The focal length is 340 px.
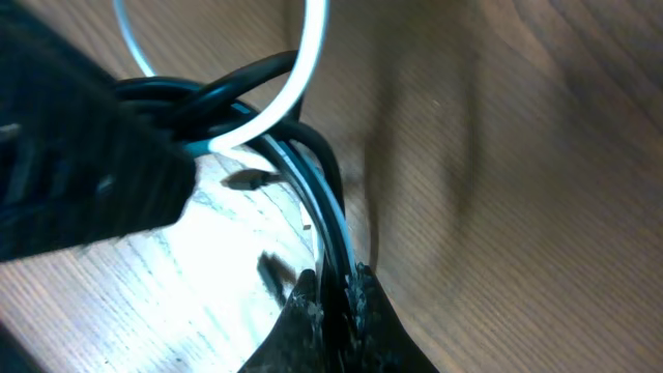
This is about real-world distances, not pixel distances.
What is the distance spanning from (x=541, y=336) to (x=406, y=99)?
0.161 metres

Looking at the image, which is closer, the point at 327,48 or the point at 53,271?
the point at 327,48

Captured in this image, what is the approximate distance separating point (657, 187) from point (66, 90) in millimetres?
259

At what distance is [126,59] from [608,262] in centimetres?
32.9

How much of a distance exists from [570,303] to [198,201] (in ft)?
0.779

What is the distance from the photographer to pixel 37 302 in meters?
0.248

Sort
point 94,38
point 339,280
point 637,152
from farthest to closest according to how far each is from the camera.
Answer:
point 94,38, point 637,152, point 339,280

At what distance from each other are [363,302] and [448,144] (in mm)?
150

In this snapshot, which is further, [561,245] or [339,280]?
[561,245]

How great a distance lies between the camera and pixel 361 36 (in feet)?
0.674

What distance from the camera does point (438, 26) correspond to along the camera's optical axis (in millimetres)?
199

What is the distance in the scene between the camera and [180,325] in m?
0.231

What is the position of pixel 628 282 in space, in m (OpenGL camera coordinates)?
(0.170, -0.055, -0.189)

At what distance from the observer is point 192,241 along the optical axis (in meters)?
0.227

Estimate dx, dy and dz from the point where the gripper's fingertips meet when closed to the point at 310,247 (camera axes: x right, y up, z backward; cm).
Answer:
(-1.1, -0.5, -12.0)

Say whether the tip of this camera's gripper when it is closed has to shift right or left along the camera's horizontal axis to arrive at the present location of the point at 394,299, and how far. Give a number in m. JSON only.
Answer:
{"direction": "right", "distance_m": 0.041}

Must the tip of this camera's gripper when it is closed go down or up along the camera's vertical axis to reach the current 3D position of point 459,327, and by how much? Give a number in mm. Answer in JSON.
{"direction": "down", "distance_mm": 52}

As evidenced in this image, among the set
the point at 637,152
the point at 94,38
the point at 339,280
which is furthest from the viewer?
the point at 94,38

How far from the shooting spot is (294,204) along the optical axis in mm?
216

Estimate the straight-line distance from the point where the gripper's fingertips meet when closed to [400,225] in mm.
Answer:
120

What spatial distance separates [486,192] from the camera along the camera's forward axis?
0.198 m

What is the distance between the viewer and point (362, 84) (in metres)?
0.207

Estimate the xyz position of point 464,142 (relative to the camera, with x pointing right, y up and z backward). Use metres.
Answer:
(0.081, 0.025, -0.199)

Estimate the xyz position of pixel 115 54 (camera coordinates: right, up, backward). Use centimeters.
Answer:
(-14.8, 9.1, -23.1)

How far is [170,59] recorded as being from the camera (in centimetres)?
22.5

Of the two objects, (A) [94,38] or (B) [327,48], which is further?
(A) [94,38]

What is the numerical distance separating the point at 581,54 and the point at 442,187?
0.107 metres
